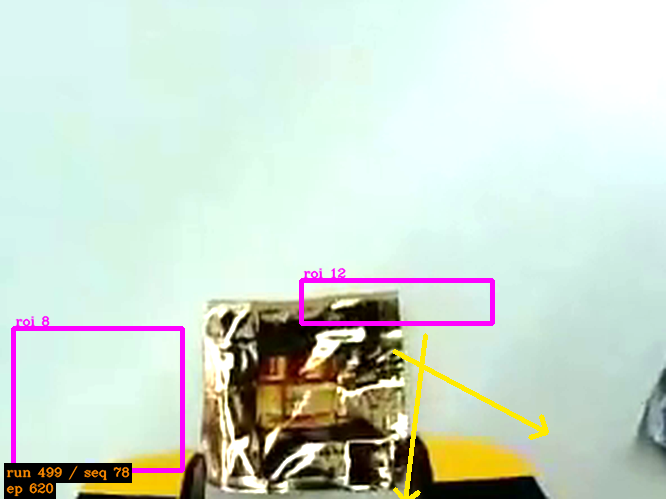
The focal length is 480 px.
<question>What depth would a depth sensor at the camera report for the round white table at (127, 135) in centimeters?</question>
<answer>19.7 centimetres</answer>
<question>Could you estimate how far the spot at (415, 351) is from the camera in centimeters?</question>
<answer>16.7 centimetres</answer>
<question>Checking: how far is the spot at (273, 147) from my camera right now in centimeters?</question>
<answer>19.9 centimetres</answer>
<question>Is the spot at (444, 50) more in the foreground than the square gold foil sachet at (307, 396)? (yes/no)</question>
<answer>no</answer>
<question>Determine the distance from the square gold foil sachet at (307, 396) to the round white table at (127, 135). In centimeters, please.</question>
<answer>14.3 centimetres</answer>
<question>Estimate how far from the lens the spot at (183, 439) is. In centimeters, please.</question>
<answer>14.8 centimetres</answer>
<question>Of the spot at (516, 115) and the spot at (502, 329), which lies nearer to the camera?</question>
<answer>the spot at (502, 329)</answer>
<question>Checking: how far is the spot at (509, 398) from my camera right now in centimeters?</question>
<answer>16.2 centimetres</answer>
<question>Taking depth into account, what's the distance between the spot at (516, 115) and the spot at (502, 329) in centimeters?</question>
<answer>10.9 centimetres</answer>
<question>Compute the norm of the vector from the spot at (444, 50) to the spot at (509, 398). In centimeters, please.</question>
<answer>17.6 centimetres</answer>
